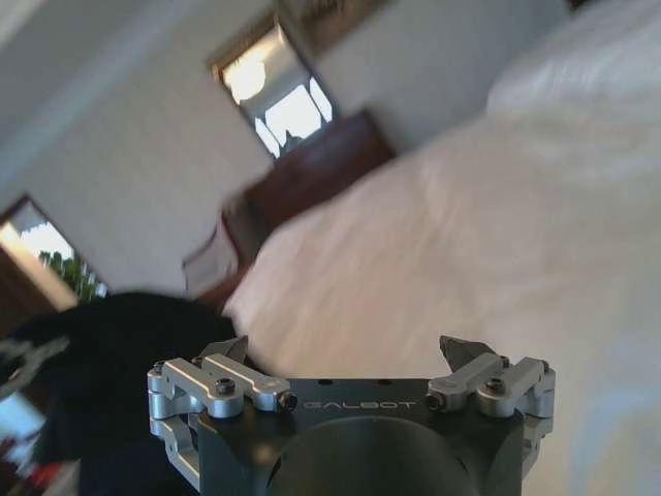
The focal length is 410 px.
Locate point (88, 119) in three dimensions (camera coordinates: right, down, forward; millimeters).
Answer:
(-2160, -1203, 3656)

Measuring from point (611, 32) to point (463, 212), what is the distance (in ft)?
1.943

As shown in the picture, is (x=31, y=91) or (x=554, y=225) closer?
(x=554, y=225)

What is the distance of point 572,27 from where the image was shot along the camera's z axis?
1.271 m

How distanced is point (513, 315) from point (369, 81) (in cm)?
320.6

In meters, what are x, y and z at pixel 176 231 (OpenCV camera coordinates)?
(-1.457, -0.187, 3.945)

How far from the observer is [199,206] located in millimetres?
3818

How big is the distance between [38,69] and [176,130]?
1053 millimetres

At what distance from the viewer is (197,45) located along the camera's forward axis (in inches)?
130.74

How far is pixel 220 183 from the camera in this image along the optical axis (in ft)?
12.186

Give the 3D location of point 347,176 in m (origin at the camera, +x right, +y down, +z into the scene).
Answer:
(0.169, -0.570, 3.079)

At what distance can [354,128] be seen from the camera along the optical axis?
2.951 metres

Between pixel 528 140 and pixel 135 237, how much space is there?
3975mm

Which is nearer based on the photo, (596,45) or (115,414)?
(115,414)

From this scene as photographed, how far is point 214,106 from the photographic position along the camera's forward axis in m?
3.481

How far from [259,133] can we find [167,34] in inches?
42.86

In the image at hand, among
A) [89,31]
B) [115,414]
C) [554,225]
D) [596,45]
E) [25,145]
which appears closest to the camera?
[115,414]

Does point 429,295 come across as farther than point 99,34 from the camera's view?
No

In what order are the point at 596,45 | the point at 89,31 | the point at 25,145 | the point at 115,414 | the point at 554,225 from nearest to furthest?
the point at 115,414
the point at 554,225
the point at 596,45
the point at 89,31
the point at 25,145

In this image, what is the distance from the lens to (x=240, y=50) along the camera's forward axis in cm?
324.4

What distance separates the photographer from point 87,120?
366.1 centimetres

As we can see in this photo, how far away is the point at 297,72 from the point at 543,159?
298.3cm

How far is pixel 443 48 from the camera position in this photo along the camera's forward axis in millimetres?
3101
